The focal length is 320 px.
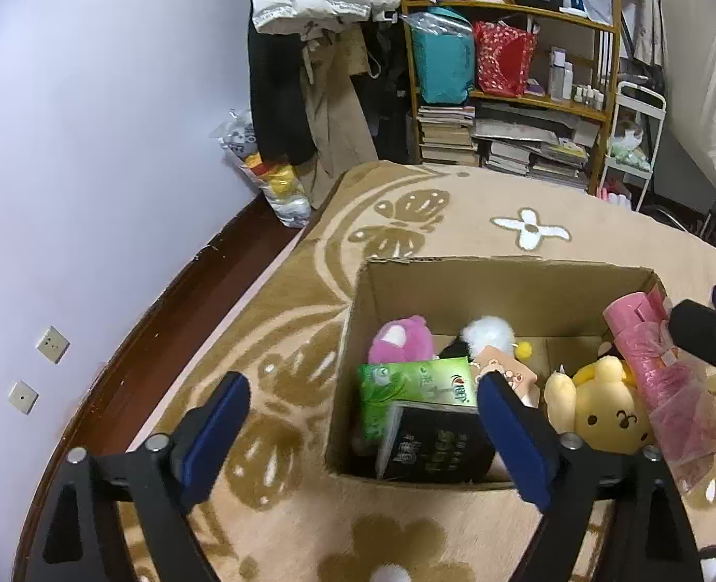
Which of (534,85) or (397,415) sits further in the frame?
(534,85)

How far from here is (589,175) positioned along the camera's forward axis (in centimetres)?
88.4

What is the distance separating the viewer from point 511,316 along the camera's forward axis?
9.81 inches

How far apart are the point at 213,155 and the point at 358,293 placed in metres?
1.03

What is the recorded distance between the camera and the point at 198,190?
0.97 m

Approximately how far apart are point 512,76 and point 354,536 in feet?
3.70

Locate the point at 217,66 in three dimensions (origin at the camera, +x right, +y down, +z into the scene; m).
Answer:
(-0.484, -0.763, 0.811)

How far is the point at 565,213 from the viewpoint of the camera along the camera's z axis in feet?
1.30

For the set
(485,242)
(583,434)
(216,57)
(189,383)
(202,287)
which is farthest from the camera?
(202,287)

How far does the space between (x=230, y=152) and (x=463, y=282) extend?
38.72 inches

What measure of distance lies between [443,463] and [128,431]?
1.03 metres

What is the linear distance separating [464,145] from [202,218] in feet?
3.13

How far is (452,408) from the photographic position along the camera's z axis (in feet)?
0.49

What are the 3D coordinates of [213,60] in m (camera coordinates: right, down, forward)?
(-0.494, -0.773, 0.789)

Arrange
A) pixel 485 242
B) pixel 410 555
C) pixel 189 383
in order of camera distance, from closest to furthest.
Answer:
pixel 410 555, pixel 189 383, pixel 485 242

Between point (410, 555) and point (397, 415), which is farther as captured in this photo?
point (410, 555)

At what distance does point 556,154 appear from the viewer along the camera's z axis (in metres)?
0.88

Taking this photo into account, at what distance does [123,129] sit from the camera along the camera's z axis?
0.64 m

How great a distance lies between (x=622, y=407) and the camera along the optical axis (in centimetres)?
13.0

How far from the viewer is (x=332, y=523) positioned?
203 millimetres

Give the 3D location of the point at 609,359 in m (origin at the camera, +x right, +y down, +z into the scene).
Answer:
(0.148, 0.041, 0.143)

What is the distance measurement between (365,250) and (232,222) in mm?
911

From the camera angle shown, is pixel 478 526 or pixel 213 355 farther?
pixel 213 355
